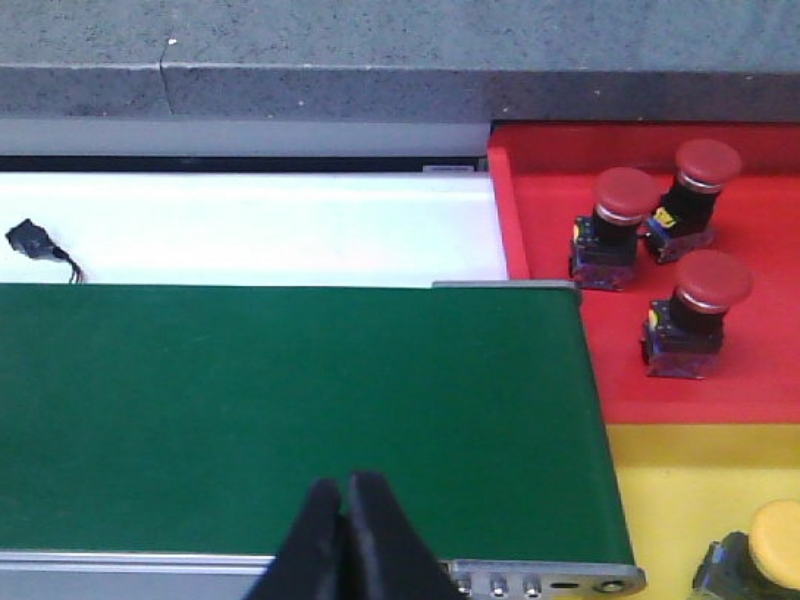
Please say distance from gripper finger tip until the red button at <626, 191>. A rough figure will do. Around 0.36 m, I'd say.
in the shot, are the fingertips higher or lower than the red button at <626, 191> In the shot, the fingertips appear lower than the red button at <626, 191>.
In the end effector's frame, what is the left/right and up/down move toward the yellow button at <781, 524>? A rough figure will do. Shift 0.18 m right and 0.11 m down.
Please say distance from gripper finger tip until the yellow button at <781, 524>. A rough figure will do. Around 0.26 m, I'd say.
